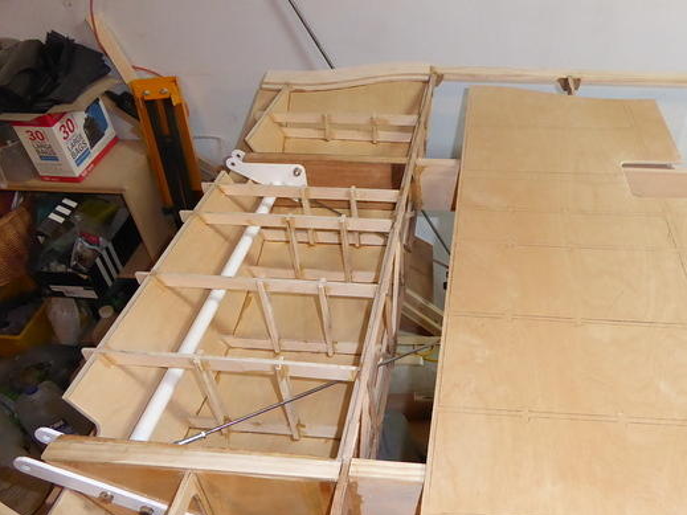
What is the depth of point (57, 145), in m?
1.827
